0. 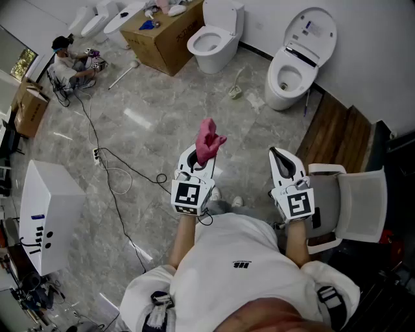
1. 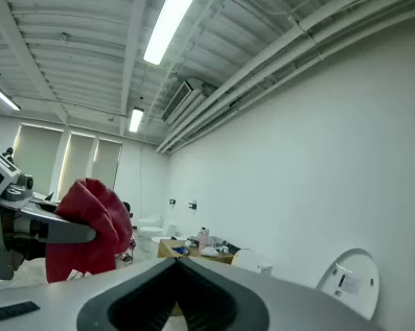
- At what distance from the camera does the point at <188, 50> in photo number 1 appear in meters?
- 1.7 metres
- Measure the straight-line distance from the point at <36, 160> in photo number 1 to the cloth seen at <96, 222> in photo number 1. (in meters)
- 5.4 metres
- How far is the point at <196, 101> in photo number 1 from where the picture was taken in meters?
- 2.3 metres
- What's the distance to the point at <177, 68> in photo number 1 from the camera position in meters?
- 2.0 metres
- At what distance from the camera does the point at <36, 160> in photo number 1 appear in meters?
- 2.9 metres
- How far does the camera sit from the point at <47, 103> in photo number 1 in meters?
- 2.5 metres
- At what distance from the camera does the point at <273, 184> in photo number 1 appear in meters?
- 1.6 metres
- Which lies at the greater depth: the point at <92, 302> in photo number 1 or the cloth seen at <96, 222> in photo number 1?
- The cloth seen at <96, 222> in photo number 1
